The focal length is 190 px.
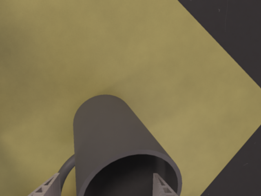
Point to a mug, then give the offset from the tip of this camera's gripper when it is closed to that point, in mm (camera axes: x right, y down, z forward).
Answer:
[112,141], offset (5, -33, -14)

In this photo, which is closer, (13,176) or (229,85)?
(13,176)

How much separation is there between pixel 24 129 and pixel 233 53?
0.827 feet

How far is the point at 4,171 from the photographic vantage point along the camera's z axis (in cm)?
20.1

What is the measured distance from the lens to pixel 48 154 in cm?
21.0

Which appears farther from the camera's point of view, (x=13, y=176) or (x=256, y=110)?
(x=256, y=110)

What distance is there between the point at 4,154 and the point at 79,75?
0.373 ft

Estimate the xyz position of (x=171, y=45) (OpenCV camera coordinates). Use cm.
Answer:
(4.4, -5.6, 21.3)

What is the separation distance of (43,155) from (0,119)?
58 millimetres

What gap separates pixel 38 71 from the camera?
0.181 m

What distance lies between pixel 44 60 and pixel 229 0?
20.4 cm

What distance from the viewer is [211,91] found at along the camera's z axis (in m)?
0.247

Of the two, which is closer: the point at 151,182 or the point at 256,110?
the point at 151,182

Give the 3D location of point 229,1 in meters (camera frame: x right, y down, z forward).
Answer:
(0.107, -0.104, 0.218)

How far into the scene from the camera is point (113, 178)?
179 millimetres

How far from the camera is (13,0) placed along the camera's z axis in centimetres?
15.8

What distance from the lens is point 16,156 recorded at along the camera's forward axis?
0.655 ft

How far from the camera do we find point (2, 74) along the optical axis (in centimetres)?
17.2
